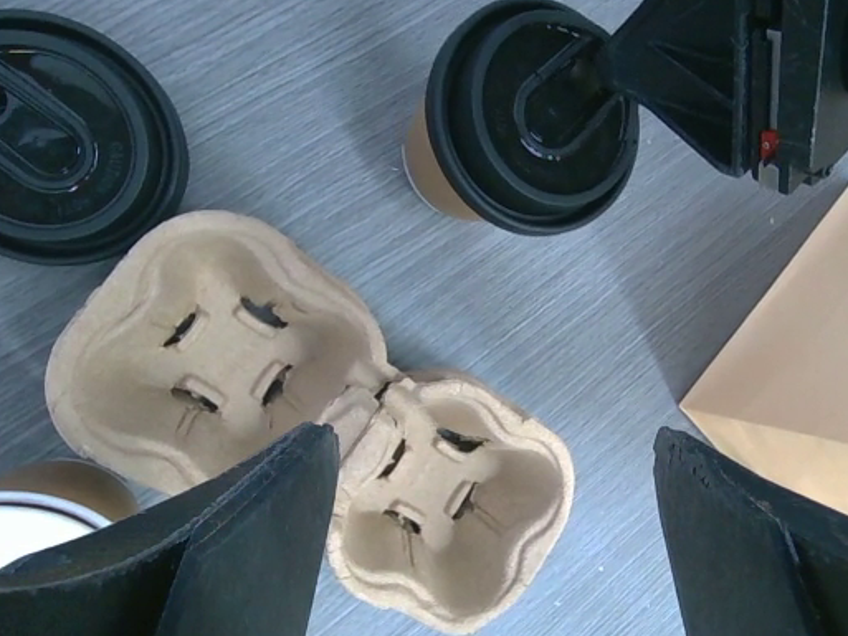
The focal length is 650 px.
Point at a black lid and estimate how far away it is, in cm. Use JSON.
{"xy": [83, 149], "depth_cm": 22.9}
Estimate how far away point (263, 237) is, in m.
0.24
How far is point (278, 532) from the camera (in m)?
0.11
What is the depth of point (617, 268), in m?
0.38
